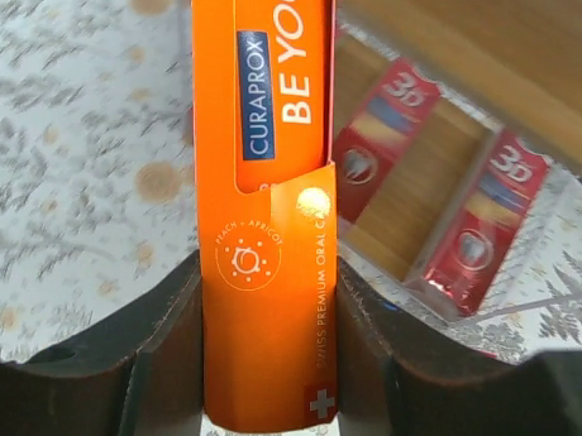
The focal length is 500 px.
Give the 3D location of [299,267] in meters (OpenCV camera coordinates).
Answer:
(0.002, 0.012, 0.120)

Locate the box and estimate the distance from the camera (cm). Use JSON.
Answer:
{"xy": [265, 123], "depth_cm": 12.2}

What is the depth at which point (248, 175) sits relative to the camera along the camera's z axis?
12.0 centimetres

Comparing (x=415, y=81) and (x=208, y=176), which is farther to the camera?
(x=415, y=81)

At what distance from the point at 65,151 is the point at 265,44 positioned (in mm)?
371

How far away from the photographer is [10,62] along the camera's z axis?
0.45 m

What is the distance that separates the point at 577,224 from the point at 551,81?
327 millimetres

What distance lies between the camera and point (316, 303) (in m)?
0.12

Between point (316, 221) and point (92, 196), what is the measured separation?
1.169 ft

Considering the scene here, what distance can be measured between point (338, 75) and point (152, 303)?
0.43 m

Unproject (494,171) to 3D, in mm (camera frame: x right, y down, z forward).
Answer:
(177, -41, 437)

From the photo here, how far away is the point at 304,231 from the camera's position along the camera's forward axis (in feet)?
0.39

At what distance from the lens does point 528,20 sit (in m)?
0.23

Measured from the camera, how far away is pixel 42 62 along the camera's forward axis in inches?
18.08

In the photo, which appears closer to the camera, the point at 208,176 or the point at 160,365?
the point at 160,365

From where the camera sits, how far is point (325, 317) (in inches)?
4.80

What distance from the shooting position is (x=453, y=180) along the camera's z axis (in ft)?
1.55

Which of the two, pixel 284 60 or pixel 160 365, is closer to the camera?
pixel 160 365
